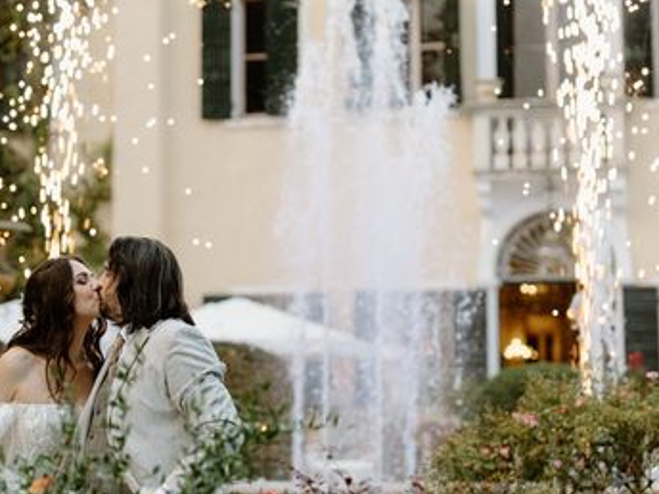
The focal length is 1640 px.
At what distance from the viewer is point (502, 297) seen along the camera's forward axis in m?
20.0

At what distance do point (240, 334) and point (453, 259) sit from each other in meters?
3.71

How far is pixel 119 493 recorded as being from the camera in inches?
194

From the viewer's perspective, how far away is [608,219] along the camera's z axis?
19.4 metres

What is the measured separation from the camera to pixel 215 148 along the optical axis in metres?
20.4

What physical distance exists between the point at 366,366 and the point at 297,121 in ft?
11.2

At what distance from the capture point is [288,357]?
59.9 feet

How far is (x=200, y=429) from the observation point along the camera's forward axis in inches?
187

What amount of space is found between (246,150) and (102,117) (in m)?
1.93

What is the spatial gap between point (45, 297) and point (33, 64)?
15376mm

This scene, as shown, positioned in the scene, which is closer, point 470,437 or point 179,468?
point 179,468

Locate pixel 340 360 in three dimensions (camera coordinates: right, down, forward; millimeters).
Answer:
(115, 1278, 18534)

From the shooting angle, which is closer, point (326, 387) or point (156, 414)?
point (156, 414)

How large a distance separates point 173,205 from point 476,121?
3.90m

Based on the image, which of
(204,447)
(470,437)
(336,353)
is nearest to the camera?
(204,447)

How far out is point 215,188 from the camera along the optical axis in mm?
20314

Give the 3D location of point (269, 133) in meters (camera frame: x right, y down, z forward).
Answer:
(-0.74, -1.40, 20.20)

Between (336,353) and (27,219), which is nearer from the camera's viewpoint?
(336,353)

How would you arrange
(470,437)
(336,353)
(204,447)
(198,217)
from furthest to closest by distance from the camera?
(198,217) → (336,353) → (470,437) → (204,447)

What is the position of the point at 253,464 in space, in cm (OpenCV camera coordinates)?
(-22, 63, 480)

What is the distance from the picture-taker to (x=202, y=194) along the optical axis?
20351 millimetres

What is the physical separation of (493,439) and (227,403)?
4888 mm

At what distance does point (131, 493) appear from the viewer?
16.8ft
